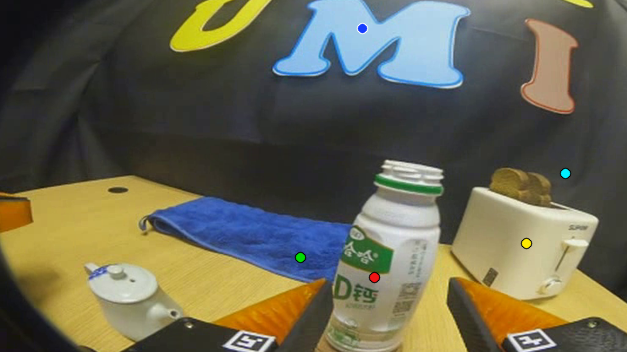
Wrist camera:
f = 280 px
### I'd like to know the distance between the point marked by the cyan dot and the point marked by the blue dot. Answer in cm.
53.8

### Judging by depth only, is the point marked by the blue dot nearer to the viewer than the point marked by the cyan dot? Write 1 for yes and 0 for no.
0

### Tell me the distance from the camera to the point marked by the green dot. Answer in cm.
38.0

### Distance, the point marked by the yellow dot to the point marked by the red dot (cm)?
22.6

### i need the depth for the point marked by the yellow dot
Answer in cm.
24.5

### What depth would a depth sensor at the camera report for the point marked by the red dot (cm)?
15.6

